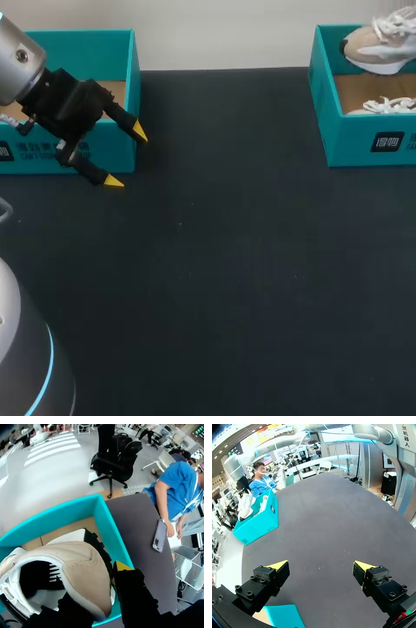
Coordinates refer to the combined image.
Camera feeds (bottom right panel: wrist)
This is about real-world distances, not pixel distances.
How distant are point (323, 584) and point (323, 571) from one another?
0.048m

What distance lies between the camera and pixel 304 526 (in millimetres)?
446

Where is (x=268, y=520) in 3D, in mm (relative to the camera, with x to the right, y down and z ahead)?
(-248, -32, 448)

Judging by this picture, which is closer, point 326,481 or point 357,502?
point 357,502

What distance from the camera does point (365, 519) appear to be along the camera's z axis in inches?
14.54

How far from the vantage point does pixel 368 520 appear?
36.2 cm

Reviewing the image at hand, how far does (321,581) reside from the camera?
0.260m

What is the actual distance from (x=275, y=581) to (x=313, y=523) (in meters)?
0.381

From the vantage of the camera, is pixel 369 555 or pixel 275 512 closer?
pixel 369 555

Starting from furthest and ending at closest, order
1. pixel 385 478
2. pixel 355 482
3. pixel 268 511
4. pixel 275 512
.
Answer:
1. pixel 355 482
2. pixel 385 478
3. pixel 275 512
4. pixel 268 511

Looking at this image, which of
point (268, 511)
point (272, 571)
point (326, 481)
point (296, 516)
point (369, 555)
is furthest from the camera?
point (326, 481)

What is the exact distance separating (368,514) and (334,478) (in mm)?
565

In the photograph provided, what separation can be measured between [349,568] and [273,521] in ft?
1.430

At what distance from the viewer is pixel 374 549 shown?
0.271m

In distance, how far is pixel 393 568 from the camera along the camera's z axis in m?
0.195

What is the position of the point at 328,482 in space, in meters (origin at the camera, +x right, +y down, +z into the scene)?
(0.124, -0.390, 0.729)

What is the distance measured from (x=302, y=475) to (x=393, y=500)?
9.183 ft

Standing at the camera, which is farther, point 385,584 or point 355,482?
point 355,482

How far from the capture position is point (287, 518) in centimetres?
53.1

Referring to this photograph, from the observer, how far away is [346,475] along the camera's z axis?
2.688 meters

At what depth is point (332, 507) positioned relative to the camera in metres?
0.481

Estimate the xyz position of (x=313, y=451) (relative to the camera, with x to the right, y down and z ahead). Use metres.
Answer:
(-0.176, -4.354, 3.956)

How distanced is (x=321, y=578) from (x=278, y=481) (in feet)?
10.053
